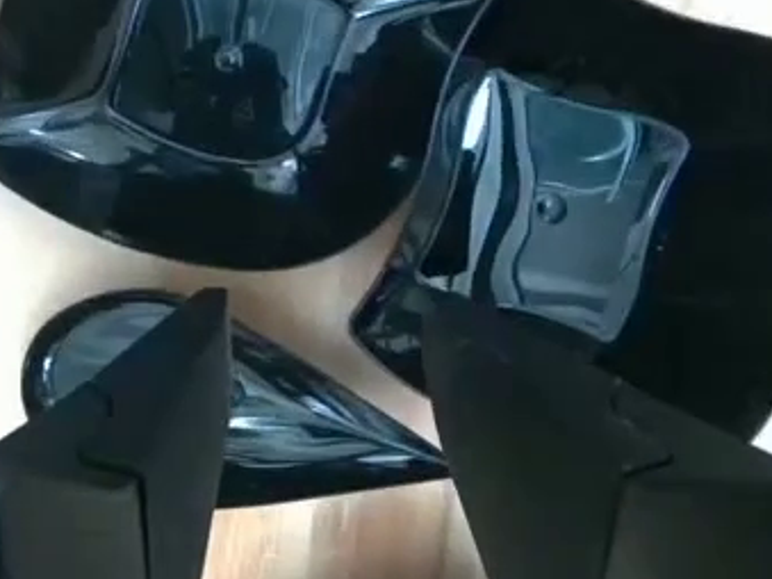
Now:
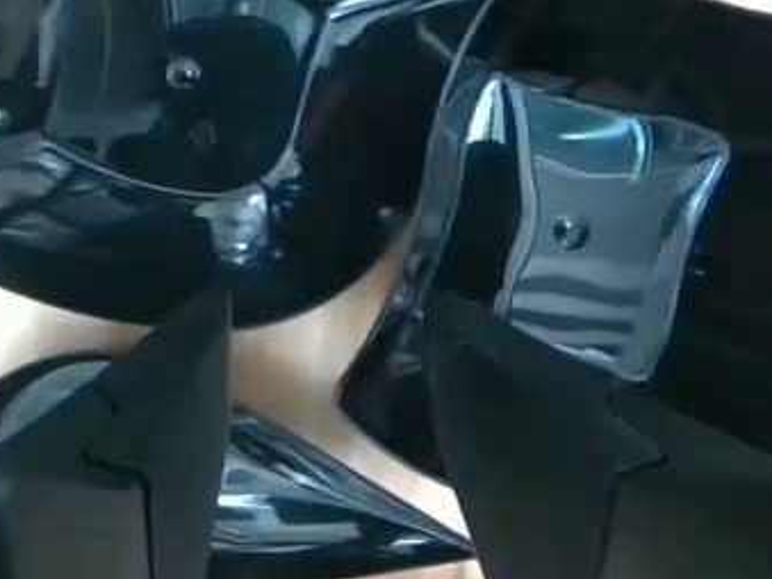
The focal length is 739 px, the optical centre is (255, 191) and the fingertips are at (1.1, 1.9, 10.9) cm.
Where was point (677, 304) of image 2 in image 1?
[641, 274]
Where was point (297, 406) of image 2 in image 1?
[315, 339]
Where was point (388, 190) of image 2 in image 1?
[396, 161]
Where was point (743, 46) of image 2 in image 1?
[697, 54]
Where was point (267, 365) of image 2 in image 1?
[292, 302]
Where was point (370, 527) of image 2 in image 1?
[370, 448]
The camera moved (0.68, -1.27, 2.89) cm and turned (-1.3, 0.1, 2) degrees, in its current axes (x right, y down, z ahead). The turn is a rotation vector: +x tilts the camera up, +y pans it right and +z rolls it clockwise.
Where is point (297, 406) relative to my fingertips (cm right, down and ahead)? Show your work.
Match in image 1: (315, 339)
Lens distortion: small
Corrected for the turn = (315, 339) rotated by (1.3, -0.1, -2) degrees = (318, 319)
Disparity in y = 319 - 406 = -87 px
Pixels from centre = 319 - 191 = 128 px
Depth = (focal length * move down - pixels from centre * move ahead) / disparity = (739 * (-1.27) - 128 * 2.89) / (-87) = (-938.53 - 369.92) / (-87) = -1308.45 / (-87) = 15.0 cm
Right of the camera = (x - centre x) * depth / focal length = (297 - 255) * 15.0 / 739 = 0.9 cm
Down from the camera = (y - centre y) * depth / focal length = (406 - 191) * 15.0 / 739 = 4.4 cm
Offset = (right, down, depth) - fingertips = (0.9, 4.4, 15.0) - (1.1, 1.9, 10.9) = (-0.2, 2.5, 4.1) cm
If I closed now, would that point be between the fingertips? no
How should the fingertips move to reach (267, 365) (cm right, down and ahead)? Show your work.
Match in image 1: (292, 302)
Lens distortion: small
Corrected for the turn = (292, 302) rotated by (1.3, -0.1, -2) degrees = (294, 284)
Disparity in y = 284 - 365 = -81 px
Pixels from centre = 284 - 191 = 93 px
Depth = (focal length * move down - pixels from centre * move ahead) / disparity = (739 * (-1.27) - 93 * 2.89) / (-81) = (-938.53 - 268.77) / (-81) = -1207.3 / (-81) = 14.9 cm
Right of the camera = (x - centre x) * depth / focal length = (267 - 255) * 14.9 / 739 = 0.2 cm
Down from the camera = (y - centre y) * depth / focal length = (365 - 191) * 14.9 / 739 = 3.5 cm
Offset = (right, down, depth) - fingertips = (0.2, 3.5, 14.9) - (1.1, 1.9, 10.9) = (-0.9, 1.6, 4.0) cm
If I closed now, would that point be between the fingertips? no
